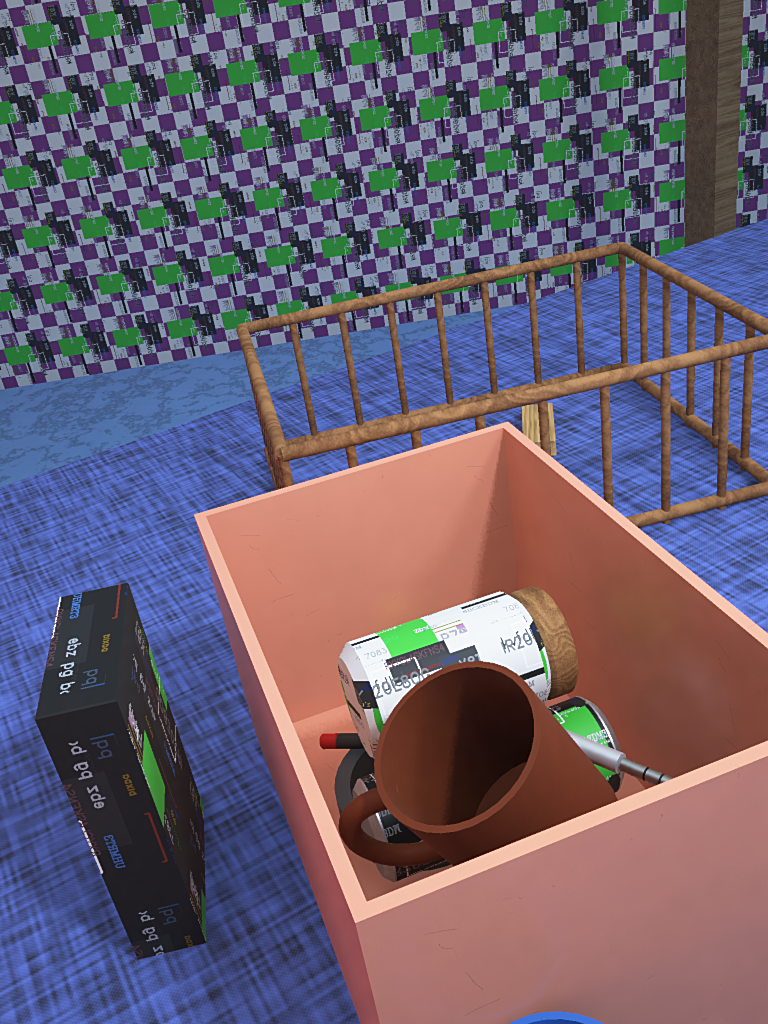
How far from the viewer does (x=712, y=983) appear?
16.02 inches

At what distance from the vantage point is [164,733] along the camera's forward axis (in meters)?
0.53

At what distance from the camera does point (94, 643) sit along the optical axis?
1.551ft

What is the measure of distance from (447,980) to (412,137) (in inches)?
124.93

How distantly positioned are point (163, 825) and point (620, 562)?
0.857 ft

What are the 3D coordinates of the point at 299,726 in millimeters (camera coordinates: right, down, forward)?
(-56, 141, 648)

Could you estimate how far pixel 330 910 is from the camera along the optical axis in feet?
1.41

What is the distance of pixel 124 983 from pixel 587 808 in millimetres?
265

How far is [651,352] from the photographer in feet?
3.59

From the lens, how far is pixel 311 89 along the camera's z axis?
3110 mm

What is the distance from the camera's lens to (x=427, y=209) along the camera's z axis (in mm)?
3320

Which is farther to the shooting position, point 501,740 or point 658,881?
point 501,740

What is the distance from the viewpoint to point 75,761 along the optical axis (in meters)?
0.45

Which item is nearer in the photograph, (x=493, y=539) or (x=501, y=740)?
(x=501, y=740)

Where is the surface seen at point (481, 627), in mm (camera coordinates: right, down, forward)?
(48, 56, 481)

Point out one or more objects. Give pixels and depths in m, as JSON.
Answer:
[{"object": "mug", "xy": [470, 768], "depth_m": 0.468}, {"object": "jar", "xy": [456, 637], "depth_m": 0.477}]

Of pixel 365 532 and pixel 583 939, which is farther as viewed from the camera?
pixel 365 532

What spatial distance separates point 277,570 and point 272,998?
23.2 centimetres
